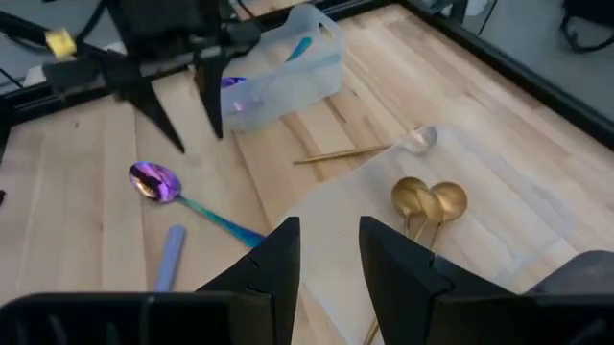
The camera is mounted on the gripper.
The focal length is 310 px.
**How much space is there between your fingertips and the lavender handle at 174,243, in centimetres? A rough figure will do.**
Close to 28 centimeters.

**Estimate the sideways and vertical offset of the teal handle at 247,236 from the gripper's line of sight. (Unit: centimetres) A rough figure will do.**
Move the gripper 7 centimeters to the left and 12 centimeters down.

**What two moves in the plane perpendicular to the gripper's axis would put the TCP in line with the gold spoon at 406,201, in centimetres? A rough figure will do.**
Aligning the claw with the gold spoon at 406,201 in the gripper's frame takes 9 centimeters to the right and 8 centimeters down.

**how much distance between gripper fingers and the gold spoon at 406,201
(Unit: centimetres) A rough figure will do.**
approx 23 centimeters

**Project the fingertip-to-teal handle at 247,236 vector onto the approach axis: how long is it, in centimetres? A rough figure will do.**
It's 19 centimeters.

